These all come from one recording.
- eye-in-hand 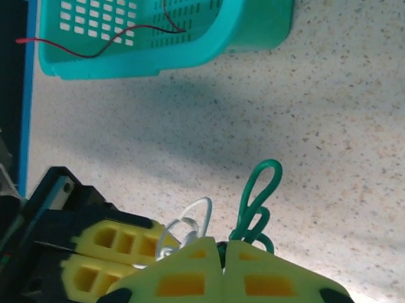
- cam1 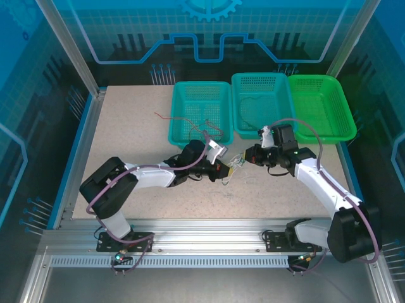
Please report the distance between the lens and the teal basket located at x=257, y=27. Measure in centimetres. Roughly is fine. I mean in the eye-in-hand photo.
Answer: 18
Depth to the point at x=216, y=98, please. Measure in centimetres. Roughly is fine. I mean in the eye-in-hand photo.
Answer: 28
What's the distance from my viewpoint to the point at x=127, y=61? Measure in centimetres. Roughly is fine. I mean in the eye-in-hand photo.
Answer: 20
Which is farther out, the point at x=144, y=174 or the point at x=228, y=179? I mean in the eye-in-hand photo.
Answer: point at x=144, y=174
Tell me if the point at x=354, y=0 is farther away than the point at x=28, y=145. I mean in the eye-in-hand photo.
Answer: No.
